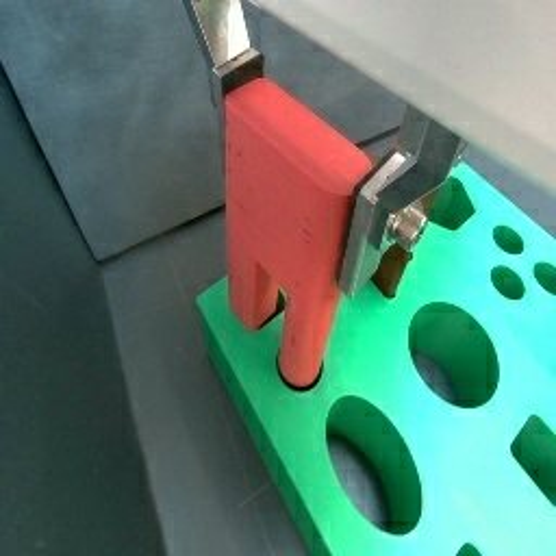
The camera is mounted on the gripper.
Question: i need the depth for point x=114, y=77
Answer: 26.6cm.

Question: How far does the camera sit from point x=16, y=331?
Answer: 15.7cm.

Question: Could you check which is nearer to the camera, point x=127, y=337 or point x=311, y=444?
Answer: Point x=311, y=444.

Question: Which is closer to where the photo was taken from, point x=90, y=246 or point x=237, y=422?
Answer: Point x=237, y=422.

